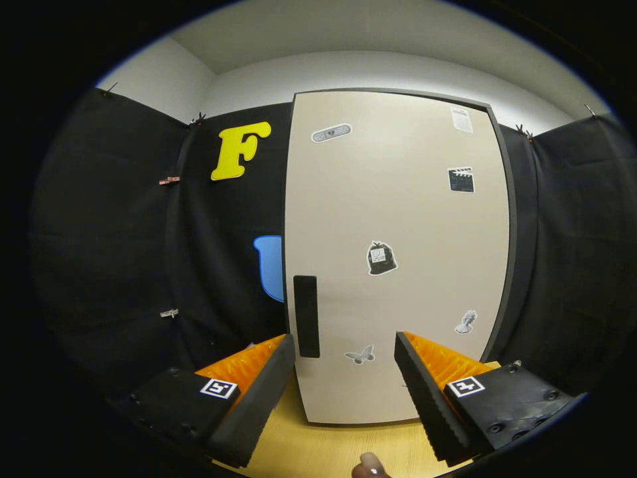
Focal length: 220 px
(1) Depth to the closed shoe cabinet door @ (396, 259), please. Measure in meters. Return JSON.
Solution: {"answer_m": 0.278}
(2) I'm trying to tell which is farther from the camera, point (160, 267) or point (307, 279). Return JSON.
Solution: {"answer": "point (160, 267)"}
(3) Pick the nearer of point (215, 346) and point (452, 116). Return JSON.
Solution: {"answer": "point (452, 116)"}
